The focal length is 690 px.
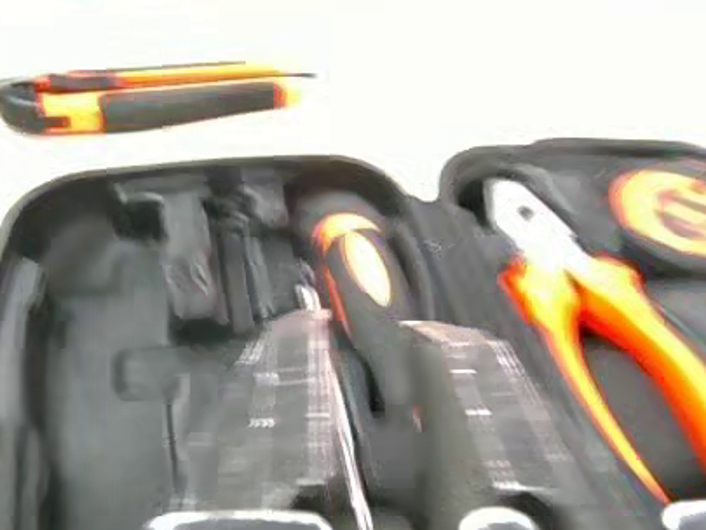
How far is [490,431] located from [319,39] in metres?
0.345

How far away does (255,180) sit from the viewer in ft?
0.799

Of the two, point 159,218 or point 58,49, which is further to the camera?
point 58,49

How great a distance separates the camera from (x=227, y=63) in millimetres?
328

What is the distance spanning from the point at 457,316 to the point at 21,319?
0.125 meters

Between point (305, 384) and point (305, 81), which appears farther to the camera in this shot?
point (305, 81)

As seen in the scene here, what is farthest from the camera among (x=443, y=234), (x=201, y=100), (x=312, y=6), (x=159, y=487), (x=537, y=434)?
(x=312, y=6)

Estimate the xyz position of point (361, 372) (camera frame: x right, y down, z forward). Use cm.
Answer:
(0.2, 3.1, 19.4)

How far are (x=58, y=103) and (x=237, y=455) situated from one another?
0.852 feet

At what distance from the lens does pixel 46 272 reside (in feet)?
0.706

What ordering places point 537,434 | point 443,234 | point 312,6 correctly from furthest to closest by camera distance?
point 312,6, point 443,234, point 537,434

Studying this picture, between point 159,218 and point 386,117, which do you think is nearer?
point 159,218

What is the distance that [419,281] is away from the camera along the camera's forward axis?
0.213 meters

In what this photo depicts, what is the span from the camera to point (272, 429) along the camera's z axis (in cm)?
7.1

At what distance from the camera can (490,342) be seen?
0.090 meters

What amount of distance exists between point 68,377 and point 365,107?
200mm

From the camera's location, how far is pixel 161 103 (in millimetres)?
304

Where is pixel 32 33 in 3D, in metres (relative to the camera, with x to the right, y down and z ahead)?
(-0.173, -0.125, 0.370)

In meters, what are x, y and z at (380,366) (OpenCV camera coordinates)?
(0.008, 0.029, 0.191)

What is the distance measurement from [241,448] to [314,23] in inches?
14.46

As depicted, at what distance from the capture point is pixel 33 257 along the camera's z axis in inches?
8.65

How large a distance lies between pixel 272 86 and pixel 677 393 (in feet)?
0.729

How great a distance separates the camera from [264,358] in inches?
3.37
